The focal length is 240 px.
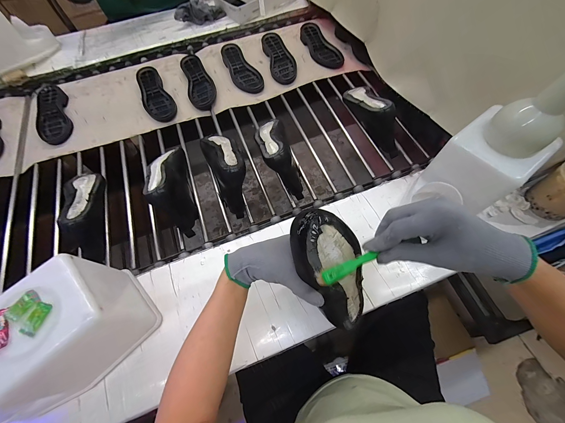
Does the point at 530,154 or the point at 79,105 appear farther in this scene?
the point at 79,105

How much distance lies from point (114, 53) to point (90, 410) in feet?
3.526

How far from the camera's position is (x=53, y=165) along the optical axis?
0.679 metres

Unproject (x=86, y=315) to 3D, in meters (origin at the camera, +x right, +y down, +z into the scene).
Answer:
(-0.255, 0.135, 0.309)

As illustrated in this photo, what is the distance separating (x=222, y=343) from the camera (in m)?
0.292

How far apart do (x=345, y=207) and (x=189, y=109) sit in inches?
23.20

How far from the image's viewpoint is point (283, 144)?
1.816ft

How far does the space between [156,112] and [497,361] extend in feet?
5.599

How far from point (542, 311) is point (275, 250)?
0.958 feet

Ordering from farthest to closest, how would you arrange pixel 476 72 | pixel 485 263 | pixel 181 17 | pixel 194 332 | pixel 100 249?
1. pixel 181 17
2. pixel 100 249
3. pixel 476 72
4. pixel 194 332
5. pixel 485 263

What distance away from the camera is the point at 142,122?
0.743m

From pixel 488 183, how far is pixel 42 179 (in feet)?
3.458

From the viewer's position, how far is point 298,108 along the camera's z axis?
2.464 ft

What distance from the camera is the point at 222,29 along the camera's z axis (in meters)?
0.941

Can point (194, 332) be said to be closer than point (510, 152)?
Yes

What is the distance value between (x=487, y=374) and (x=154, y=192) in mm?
1552

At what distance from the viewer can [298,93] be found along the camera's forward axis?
0.780 m

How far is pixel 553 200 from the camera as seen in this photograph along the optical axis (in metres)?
0.479

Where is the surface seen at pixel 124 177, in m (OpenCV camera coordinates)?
(-0.433, -0.093, 0.649)

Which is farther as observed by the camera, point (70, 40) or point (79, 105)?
point (70, 40)

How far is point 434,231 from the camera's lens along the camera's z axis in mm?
226

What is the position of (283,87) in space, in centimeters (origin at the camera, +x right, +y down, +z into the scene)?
(0.4, -41.2, 78.8)

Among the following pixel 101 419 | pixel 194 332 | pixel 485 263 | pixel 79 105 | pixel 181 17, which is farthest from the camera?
pixel 181 17
